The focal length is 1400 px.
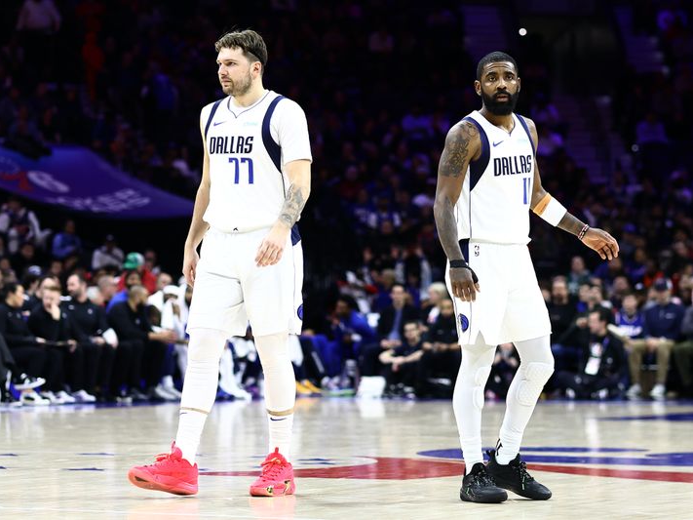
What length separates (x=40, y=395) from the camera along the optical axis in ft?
52.5

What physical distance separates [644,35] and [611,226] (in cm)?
894

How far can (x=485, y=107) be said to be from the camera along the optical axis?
7.13 m

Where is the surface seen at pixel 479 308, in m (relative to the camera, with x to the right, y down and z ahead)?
(0.65, 0.24, 6.88)

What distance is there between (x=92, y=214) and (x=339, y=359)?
4.07m

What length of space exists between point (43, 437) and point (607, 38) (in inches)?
917

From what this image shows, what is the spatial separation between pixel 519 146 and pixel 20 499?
2.98 metres

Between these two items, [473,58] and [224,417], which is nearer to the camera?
[224,417]

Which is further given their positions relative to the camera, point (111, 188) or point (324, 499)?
point (111, 188)

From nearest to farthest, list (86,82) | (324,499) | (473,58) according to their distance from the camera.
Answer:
(324,499), (86,82), (473,58)

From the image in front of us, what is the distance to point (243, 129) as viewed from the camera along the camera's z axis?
6.87 meters

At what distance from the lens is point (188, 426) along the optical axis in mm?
6759

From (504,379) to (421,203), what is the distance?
5465 mm

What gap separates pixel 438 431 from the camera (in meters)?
11.9

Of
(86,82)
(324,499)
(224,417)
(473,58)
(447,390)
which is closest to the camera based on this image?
(324,499)

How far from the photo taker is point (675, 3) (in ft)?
102

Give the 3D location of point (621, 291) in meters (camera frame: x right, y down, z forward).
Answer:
(3.85, 0.44, 19.62)

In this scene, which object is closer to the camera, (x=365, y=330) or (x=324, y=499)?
(x=324, y=499)

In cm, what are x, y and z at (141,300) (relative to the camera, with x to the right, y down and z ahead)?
(-251, 49, 1719)

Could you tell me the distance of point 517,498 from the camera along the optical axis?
6.93 m

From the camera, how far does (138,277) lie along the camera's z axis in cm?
1766

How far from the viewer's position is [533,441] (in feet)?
34.6

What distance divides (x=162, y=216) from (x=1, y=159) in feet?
7.85
